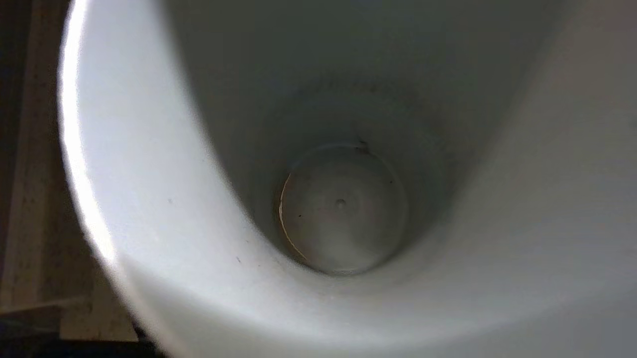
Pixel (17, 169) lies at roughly 179 millimeters from the camera.
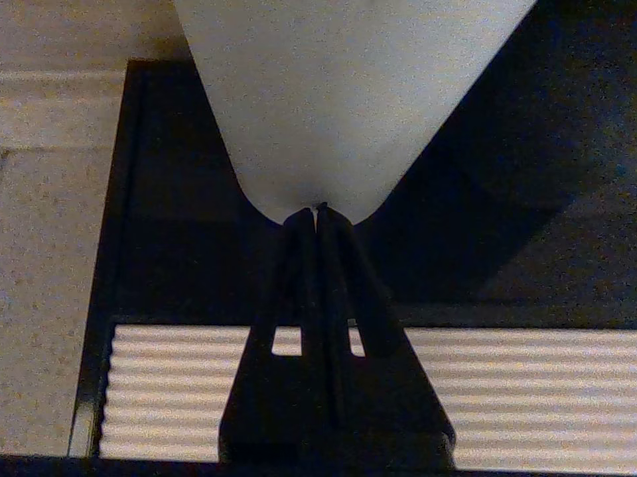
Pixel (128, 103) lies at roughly 176 millimeters from the camera.
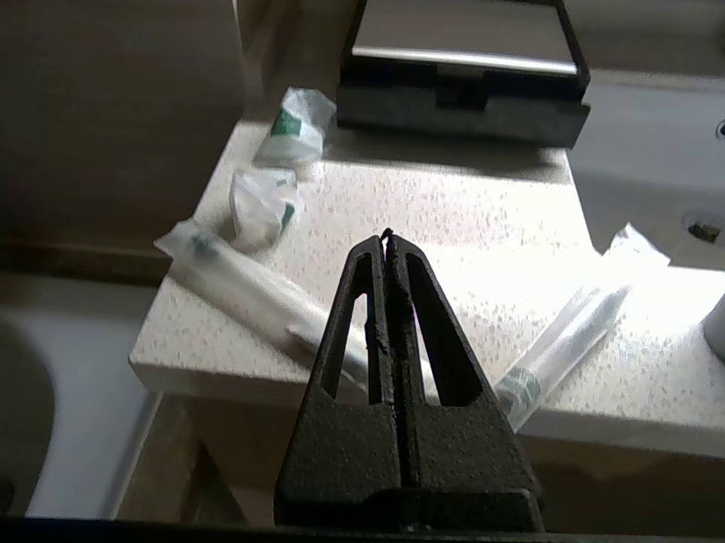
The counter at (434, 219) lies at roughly 396 millimeters from the camera.
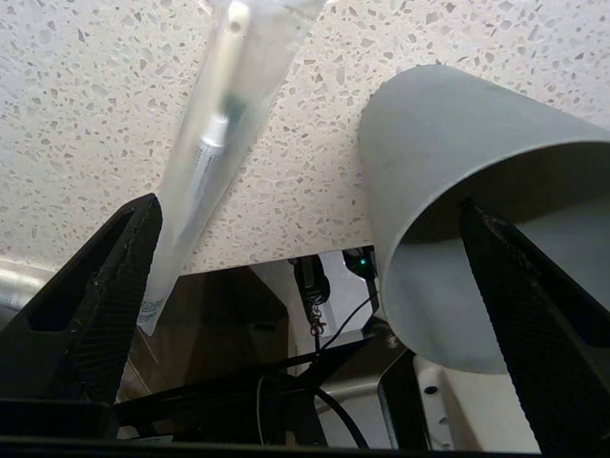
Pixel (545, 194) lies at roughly 153 millimeters from the camera.
